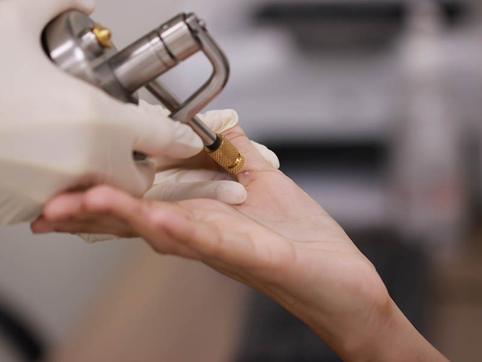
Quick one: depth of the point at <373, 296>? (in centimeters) 40.6 cm
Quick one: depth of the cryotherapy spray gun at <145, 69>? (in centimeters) 37.4 cm
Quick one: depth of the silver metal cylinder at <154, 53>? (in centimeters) 37.2 cm
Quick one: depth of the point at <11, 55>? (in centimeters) 35.8 cm
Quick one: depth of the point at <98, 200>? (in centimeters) 33.7 cm
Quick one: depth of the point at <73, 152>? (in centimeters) 35.3 cm
